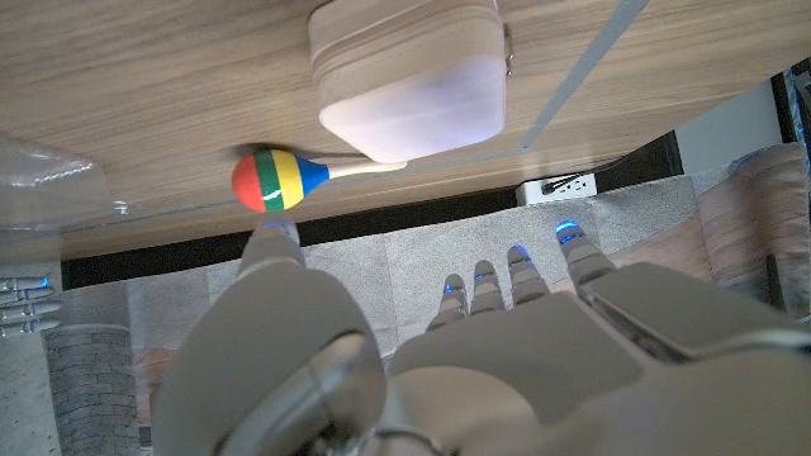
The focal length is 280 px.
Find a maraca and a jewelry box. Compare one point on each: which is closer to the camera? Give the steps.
Maraca: at (285, 180), depth: about 26.9 cm
Jewelry box: at (412, 76), depth: about 12.8 cm
Depths: 12.8 < 26.9
Closer to the camera: jewelry box
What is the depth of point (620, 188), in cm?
58.3
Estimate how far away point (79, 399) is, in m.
0.700
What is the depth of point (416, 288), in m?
0.609
